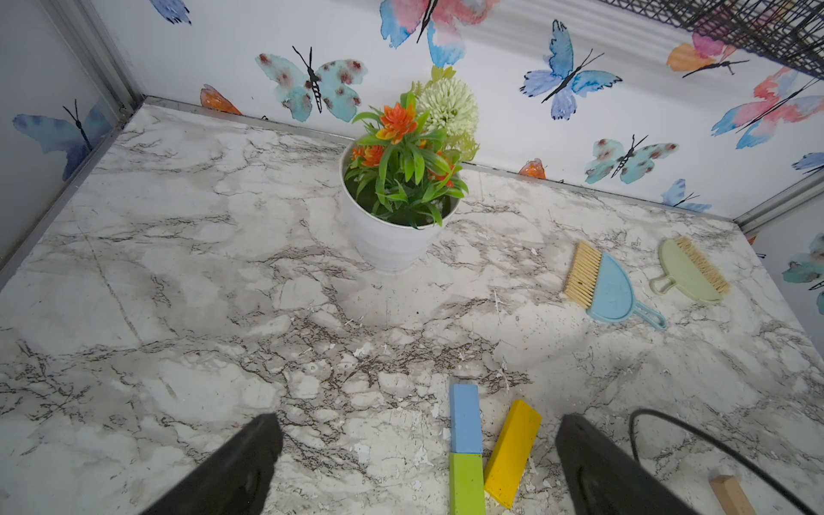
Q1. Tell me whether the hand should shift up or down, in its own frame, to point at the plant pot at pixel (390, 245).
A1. In the gripper's own frame, pointing straight at the plant pot at pixel (390, 245) requires the gripper to move down.

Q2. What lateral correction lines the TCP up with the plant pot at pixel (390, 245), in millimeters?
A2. Looks like 25 mm to the left.

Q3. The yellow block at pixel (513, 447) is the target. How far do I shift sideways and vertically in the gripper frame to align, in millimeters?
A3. Aligning the claw with the yellow block at pixel (513, 447) in the gripper's frame takes 99 mm to the right and 202 mm down.

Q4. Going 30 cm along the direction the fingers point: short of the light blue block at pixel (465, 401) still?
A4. No

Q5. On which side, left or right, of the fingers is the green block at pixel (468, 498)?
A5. Right, that's it.

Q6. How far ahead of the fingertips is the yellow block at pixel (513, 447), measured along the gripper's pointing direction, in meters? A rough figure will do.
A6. 0.12 m from the fingertips.

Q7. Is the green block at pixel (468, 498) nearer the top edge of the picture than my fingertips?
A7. No.

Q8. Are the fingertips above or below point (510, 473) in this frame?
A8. In the frame, the fingertips are above point (510, 473).

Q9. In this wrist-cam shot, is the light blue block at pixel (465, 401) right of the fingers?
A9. Yes

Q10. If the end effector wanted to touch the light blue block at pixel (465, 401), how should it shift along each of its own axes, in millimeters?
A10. Move the gripper 52 mm to the right, 172 mm down and 148 mm forward.

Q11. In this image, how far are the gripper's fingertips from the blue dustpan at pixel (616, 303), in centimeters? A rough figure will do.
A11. I'd put it at 44 cm.

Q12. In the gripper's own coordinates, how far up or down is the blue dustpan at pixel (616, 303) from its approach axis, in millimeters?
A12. The up/down offset of the blue dustpan at pixel (616, 303) from the tool axis, in the gripper's own frame, is 154 mm down.

